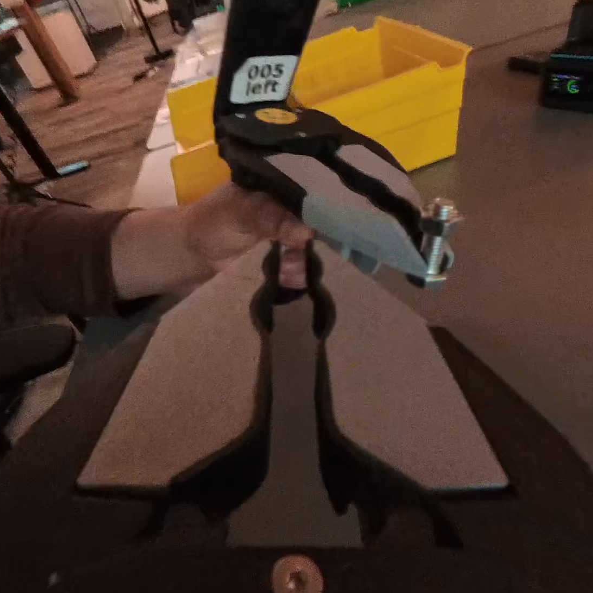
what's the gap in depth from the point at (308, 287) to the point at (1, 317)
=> 27 cm, approximately.
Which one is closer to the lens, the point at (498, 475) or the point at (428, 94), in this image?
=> Going with the point at (498, 475).
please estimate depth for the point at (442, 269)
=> It's about 19 cm away.
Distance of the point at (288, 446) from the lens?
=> Close to 26 cm.
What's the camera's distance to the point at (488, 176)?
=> About 41 cm.
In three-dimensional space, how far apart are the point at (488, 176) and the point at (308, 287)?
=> ~34 cm
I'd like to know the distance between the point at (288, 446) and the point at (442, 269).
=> approx 14 cm
